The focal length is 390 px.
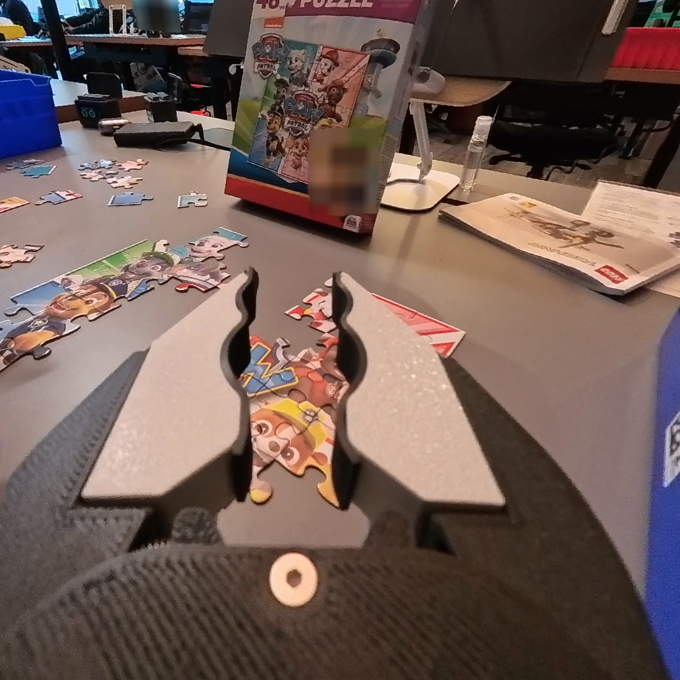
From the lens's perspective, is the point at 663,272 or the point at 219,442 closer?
the point at 219,442

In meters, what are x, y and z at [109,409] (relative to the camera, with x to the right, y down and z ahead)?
(-0.047, 0.014, 0.075)

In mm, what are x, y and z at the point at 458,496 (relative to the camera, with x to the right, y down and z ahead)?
(18, 25, 69)

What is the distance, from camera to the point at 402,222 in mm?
445

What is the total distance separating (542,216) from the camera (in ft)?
1.51

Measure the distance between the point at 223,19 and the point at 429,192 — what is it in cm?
34.9

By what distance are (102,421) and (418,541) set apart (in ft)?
0.20

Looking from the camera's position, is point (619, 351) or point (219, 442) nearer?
point (219, 442)

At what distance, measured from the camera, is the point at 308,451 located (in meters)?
0.21

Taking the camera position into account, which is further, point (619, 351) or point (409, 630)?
point (619, 351)

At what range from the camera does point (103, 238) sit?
365mm

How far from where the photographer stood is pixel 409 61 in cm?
33.5

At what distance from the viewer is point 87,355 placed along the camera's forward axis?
9.60 inches

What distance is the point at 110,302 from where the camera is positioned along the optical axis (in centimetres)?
28.9

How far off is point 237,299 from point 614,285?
347 mm

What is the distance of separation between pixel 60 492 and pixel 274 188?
39.7cm

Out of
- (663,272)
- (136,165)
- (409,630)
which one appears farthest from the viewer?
(136,165)

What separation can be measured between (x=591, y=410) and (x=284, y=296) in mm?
215

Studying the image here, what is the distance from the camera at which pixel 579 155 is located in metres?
1.86

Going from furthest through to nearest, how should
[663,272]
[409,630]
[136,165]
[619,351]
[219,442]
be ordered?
[136,165] → [663,272] → [619,351] → [219,442] → [409,630]

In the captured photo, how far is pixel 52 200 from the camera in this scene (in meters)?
0.42

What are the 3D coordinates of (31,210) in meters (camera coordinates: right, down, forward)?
(-0.359, -0.150, 0.403)

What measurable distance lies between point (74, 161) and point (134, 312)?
444 millimetres
